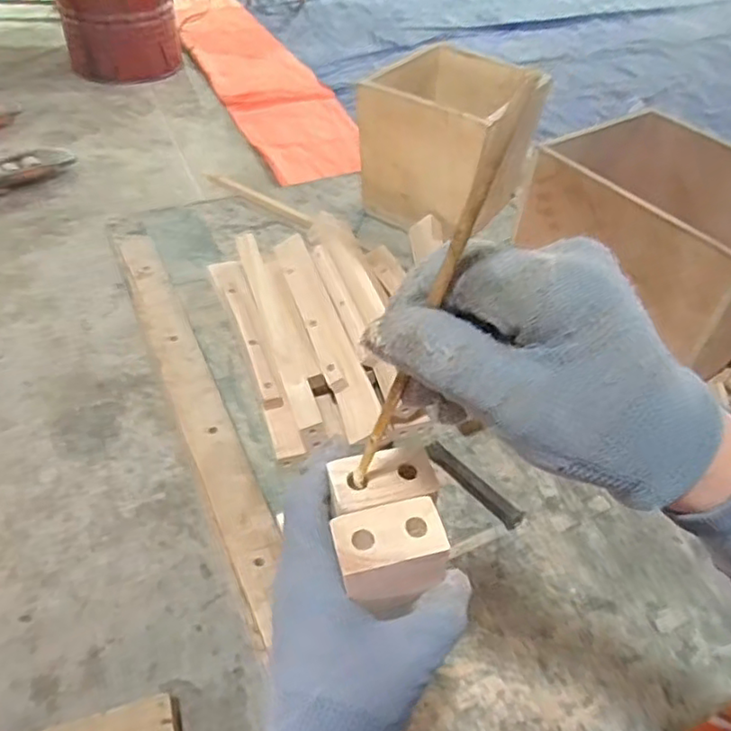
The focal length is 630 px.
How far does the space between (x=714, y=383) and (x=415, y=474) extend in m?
0.728

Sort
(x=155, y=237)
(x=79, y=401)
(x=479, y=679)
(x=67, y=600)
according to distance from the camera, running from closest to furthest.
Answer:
(x=479, y=679) < (x=155, y=237) < (x=67, y=600) < (x=79, y=401)

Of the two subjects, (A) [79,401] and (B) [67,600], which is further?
(A) [79,401]

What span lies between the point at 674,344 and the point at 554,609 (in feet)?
1.220

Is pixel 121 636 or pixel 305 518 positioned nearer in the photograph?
pixel 305 518

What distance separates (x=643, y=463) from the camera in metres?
0.203

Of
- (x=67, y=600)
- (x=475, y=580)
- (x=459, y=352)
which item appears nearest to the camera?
(x=459, y=352)

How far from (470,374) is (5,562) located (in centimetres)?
158.9

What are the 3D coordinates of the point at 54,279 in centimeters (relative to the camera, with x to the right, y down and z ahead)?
(-112.6, -31.1, 228.5)

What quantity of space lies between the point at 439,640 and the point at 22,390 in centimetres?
190.0

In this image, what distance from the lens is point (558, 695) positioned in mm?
586

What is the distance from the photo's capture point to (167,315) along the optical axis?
0.877m

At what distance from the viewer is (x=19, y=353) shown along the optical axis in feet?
6.527

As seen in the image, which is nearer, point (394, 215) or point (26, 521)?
point (394, 215)

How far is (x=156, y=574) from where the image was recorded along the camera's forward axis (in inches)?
57.61

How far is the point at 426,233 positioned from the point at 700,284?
415 millimetres

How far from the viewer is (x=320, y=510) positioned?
286mm

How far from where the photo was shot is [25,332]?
6.776 feet

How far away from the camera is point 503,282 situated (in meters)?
0.192

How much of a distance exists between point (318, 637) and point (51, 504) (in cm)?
151.6

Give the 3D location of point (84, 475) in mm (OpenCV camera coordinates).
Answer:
(-727, 285, 1630)

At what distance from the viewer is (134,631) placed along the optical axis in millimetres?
1371

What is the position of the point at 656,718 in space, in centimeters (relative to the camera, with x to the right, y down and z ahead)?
(26.8, 32.5, 58.0)
